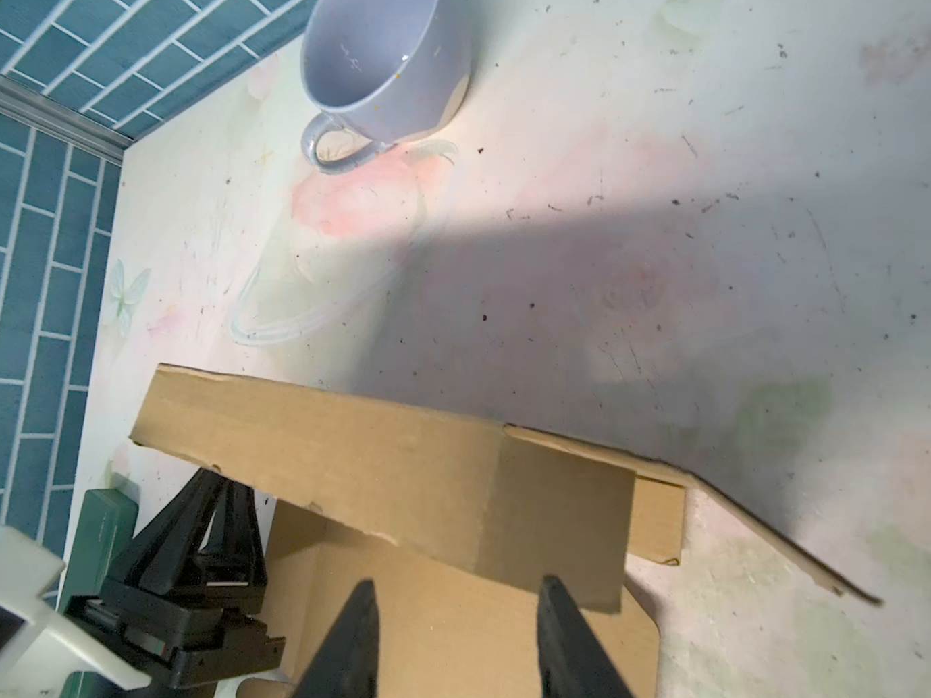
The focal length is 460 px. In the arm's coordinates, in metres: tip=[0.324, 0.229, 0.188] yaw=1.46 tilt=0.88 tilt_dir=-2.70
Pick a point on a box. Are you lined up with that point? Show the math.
Box: pixel (433, 502)
Where the gripper would land if it went straight down: (630, 518)
Error right in the picture ≈ -0.026 m
Error up in the picture ≈ 0.015 m
Picture right, in the arm's axes = (cos(yaw), sin(yaw)) = (cos(1.46), sin(1.46)) = (0.111, 0.994)
Picture up, in the arm's axes = (-sin(yaw), cos(yaw)) = (-0.994, 0.111)
Move = error right * picture right + error up * picture up = -0.026 * (0.111, 0.994) + 0.015 * (-0.994, 0.111) = (-0.018, -0.024) m
Goal = tip + move = (0.324, 0.229) + (-0.018, -0.024) = (0.306, 0.205) m
Length of the move = sqrt((-0.018)^2 + (-0.024)^2) = 0.030 m
Lined up (within 0.02 m)? 0.030 >= 0.02, so no
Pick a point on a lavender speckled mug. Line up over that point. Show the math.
Lavender speckled mug: pixel (387, 36)
Where the gripper would land if it went straight down: (630, 518)
Error right in the picture ≈ -0.136 m
Error up in the picture ≈ 0.329 m
Picture right, in the arm's axes = (cos(yaw), sin(yaw)) = (cos(1.46), sin(1.46)) = (0.111, 0.994)
Picture up, in the arm's axes = (-sin(yaw), cos(yaw)) = (-0.994, 0.111)
Move = error right * picture right + error up * picture up = -0.136 * (0.111, 0.994) + 0.329 * (-0.994, 0.111) = (-0.342, -0.099) m
Goal = tip + move = (0.324, 0.229) + (-0.342, -0.099) = (-0.018, 0.130) m
Length of the move = sqrt((-0.342)^2 + (-0.099)^2) = 0.356 m
Lined up already (within 0.02 m)? 0.356 >= 0.02, so no
